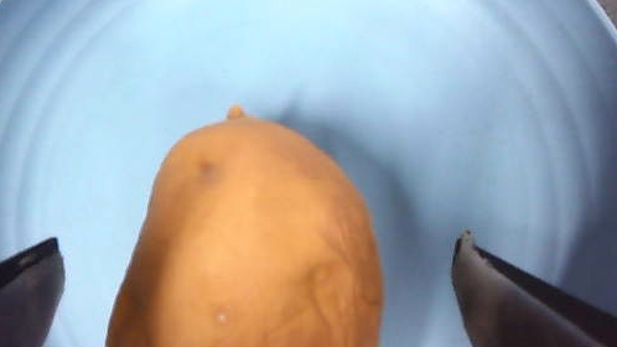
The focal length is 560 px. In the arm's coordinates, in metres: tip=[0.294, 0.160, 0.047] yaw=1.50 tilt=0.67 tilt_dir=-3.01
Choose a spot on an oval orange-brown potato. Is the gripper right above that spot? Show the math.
Oval orange-brown potato: pixel (250, 260)
Going straight down, the gripper lands at: (259, 253)
Gap right in the picture ~ 0.001 m
Gap up in the picture ~ -0.004 m
Picture right, in the arm's axes = (cos(yaw), sin(yaw)) = (cos(1.50), sin(1.50)) = (0.071, 0.997)
Picture up, in the arm's axes = (-sin(yaw), cos(yaw)) = (-0.997, 0.071)
Move = gap right * picture right + gap up * picture up = 0.001 * (0.071, 0.997) + (-0.004) * (-0.997, 0.071) = (0.004, 0.001) m
Goal = tip + move = (0.294, 0.160) + (0.004, 0.001) = (0.298, 0.161) m
Length of the move = sqrt(0.004**2 + 0.001**2) = 0.004 m
Lined up (within 0.02 m)? 0.004 < 0.02, so yes
